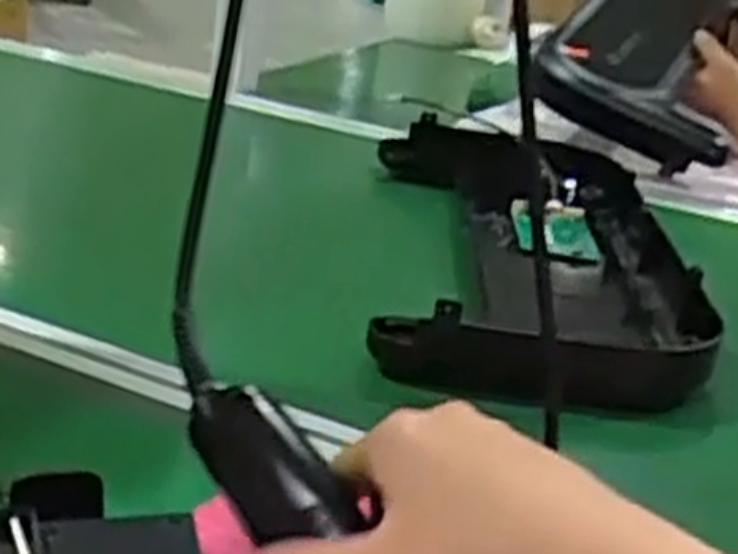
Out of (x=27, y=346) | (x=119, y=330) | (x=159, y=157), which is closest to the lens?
(x=27, y=346)

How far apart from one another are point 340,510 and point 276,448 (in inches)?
1.37

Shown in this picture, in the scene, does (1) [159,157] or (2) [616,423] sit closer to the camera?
(2) [616,423]

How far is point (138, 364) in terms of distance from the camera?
0.664 m

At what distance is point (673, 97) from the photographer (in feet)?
3.752

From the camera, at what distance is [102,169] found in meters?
1.535

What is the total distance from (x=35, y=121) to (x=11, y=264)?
331 millimetres

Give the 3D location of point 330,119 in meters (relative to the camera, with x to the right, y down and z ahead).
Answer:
(-0.039, -0.158, 1.253)

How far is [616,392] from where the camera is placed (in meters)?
0.715

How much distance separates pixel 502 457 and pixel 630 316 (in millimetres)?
486

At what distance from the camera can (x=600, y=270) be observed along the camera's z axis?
3.088ft

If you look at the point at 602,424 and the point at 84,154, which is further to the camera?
the point at 84,154

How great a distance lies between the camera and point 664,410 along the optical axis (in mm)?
727

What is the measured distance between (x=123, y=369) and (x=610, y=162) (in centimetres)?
58.4

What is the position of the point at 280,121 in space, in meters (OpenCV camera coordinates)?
(-0.089, -0.156, 1.240)

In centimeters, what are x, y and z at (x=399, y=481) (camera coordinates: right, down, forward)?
(1.0, 6.7, 40.0)

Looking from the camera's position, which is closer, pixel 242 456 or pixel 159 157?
pixel 242 456

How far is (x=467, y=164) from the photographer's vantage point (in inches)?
42.99

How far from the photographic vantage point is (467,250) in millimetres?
939

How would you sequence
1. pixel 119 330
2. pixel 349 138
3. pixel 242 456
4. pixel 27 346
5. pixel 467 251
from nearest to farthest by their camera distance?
pixel 242 456
pixel 27 346
pixel 467 251
pixel 349 138
pixel 119 330

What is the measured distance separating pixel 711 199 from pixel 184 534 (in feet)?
2.509

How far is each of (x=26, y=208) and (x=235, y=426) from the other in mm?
1306

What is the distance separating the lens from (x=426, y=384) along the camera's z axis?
70.5 centimetres
